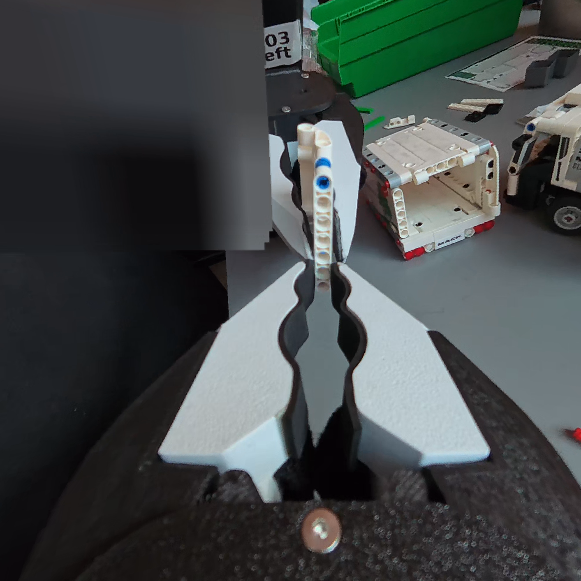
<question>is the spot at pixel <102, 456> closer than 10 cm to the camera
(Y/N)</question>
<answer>Y</answer>
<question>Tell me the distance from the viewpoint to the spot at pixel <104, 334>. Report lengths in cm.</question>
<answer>27</answer>
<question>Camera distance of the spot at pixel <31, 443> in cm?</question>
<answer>20</answer>
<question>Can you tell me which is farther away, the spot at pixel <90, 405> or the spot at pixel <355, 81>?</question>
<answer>spot at pixel <355, 81></answer>
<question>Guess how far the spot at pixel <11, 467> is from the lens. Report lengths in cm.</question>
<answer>19</answer>
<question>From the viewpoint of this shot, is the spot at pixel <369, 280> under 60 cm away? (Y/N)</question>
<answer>Y</answer>
